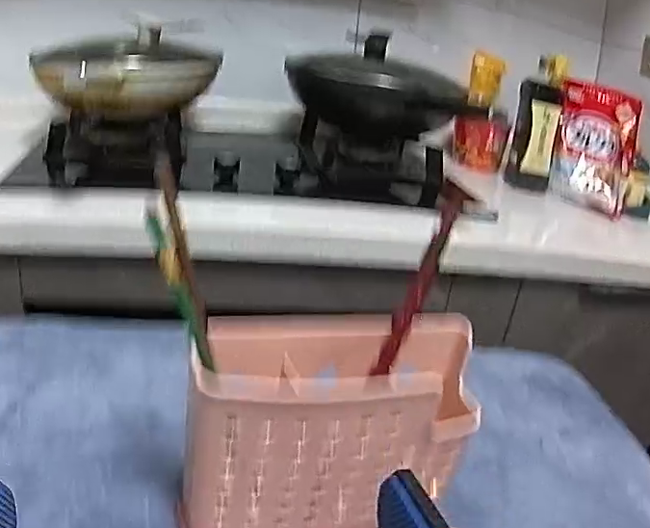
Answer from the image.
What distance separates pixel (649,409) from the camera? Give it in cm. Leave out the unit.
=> 107.7
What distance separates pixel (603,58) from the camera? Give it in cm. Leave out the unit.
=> 134.8
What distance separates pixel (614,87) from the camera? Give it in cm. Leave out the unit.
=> 131.2
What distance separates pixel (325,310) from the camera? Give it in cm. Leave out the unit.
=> 80.7
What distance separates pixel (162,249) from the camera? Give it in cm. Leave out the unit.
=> 29.6
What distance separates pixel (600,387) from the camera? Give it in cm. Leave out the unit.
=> 100.4
